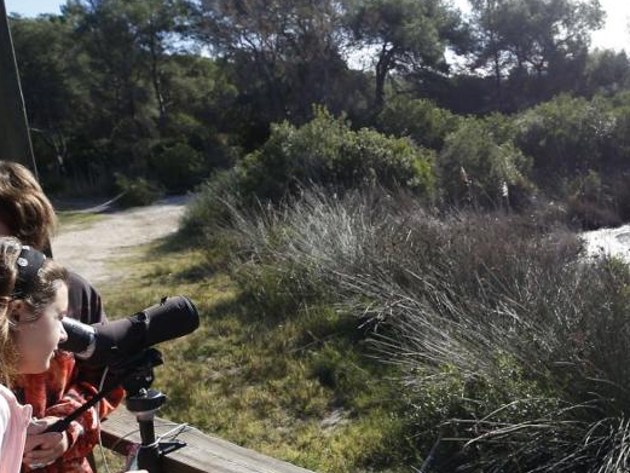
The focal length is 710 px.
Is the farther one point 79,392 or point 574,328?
point 574,328

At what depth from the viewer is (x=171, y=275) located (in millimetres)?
9639

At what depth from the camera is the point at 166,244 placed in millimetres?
12357

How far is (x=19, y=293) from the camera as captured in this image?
1.35 meters

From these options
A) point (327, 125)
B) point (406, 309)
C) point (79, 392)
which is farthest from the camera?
point (327, 125)

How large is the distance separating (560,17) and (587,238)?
28.3m

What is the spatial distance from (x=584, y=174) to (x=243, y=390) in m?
12.9

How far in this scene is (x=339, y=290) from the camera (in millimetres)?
6821

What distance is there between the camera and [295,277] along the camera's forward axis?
7.40 m

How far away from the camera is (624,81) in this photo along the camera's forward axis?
112 ft

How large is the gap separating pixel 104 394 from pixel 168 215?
51.0 ft

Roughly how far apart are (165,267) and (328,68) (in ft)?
63.1

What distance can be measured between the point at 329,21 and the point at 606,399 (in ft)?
84.8

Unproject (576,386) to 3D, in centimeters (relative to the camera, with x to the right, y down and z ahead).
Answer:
(146, 84, 376)

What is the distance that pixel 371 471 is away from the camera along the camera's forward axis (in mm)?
4188

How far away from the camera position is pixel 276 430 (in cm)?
489

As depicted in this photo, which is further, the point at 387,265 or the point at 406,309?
the point at 387,265

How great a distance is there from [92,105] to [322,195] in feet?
73.3

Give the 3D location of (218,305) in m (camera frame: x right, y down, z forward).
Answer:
(-0.95, 0.73, 7.75)

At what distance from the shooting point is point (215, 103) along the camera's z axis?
30051mm

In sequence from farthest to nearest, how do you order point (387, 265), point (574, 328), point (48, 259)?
1. point (387, 265)
2. point (574, 328)
3. point (48, 259)

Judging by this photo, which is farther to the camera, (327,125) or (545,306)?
(327,125)

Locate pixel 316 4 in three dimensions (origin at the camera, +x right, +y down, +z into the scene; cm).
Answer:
(22, -871, 2775)
